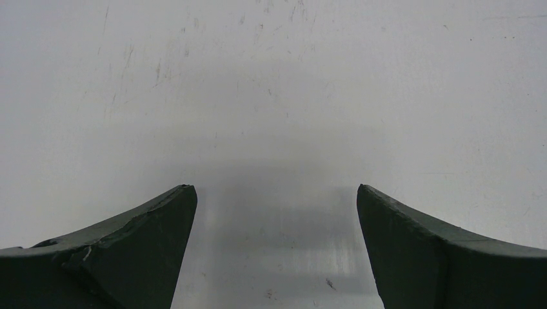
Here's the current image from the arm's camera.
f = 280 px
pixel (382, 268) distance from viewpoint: 11.4 cm
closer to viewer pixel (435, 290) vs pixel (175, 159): pixel (435, 290)
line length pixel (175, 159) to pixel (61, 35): 17.5 cm
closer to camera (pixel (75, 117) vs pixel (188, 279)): pixel (188, 279)
